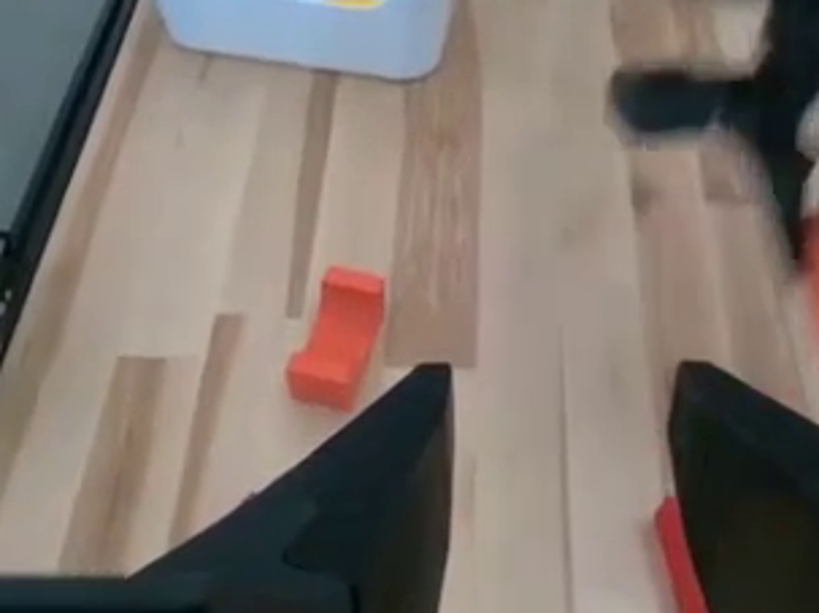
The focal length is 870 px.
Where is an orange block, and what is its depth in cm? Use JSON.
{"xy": [328, 365], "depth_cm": 40.0}
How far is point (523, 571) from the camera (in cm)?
37.8
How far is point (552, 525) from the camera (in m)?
0.391
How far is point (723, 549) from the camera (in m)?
0.087
